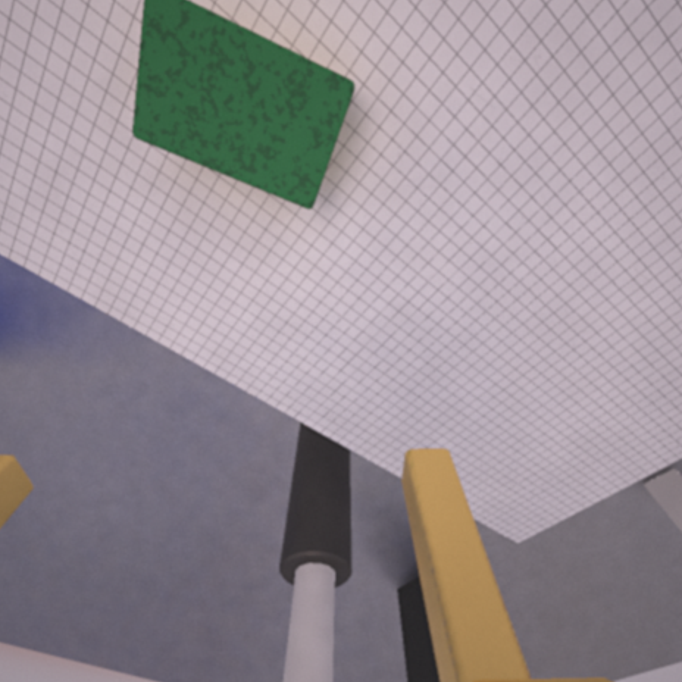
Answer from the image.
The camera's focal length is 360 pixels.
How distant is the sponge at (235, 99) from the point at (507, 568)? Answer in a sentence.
The actual distance between the point at (507, 568) and the sponge at (235, 99) is close to 2750mm.
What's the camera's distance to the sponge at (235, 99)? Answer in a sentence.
The sponge at (235, 99) appears at a camera distance of 166mm.
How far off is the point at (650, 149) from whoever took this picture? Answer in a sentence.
From where the picture was taken, the point at (650, 149) is about 212mm away.
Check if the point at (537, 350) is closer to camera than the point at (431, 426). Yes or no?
yes
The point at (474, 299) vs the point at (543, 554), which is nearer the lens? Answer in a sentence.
Checking the point at (474, 299) against the point at (543, 554), the one with less depth is the point at (474, 299).
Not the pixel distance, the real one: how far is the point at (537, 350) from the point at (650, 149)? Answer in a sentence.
The segment joining the point at (537, 350) and the point at (650, 149) has a length of 147mm.
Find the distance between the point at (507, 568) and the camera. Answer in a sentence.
Along the camera's viewing axis, the point at (507, 568) is 2219mm out.
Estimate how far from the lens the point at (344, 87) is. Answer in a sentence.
The point at (344, 87) has a depth from the camera of 163mm.
